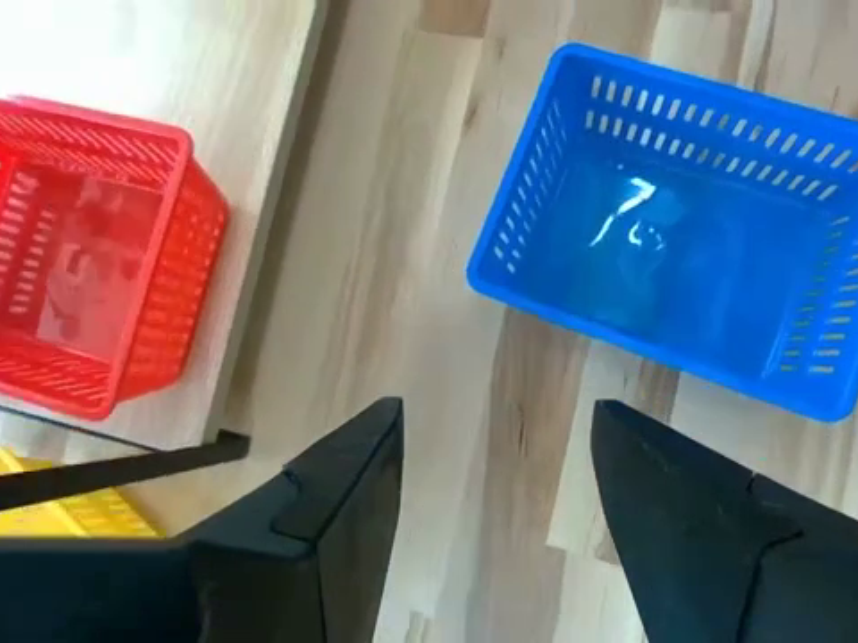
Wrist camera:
Query: Where is the red basket at pixel (52, 204) relative to my fingertips, in my own frame? [cm] Roughly is fine.
Result: 22 cm left, 1 cm up and 20 cm forward.
Query: You're trying to reach the yellow basket at pixel (97, 515). Move left or right?
Result: Left.
Query: Tell me whether the jaws would still fall short of the blue basket at pixel (699, 229) once pushed 43 cm along their axis.
Result: No.
Query: State whether the blue basket at pixel (699, 229) appears left or right of the gripper.
Result: Right.
